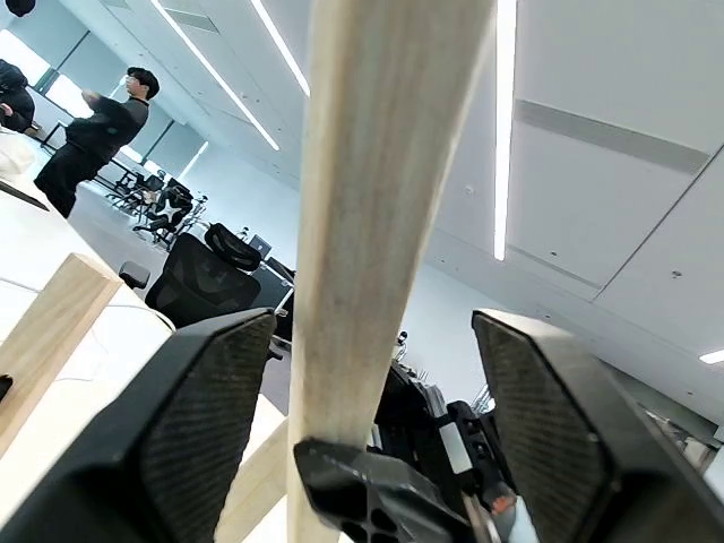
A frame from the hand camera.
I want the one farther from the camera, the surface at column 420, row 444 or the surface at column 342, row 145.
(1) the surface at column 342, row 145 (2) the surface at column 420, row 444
2
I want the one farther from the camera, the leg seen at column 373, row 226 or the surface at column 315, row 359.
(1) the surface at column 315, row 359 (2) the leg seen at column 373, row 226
1
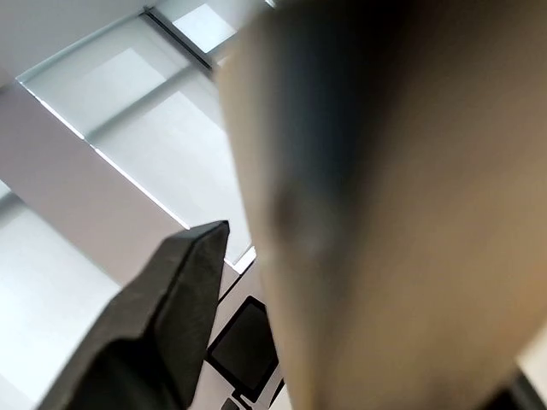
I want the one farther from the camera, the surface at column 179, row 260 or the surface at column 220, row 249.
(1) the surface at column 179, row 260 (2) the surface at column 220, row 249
2
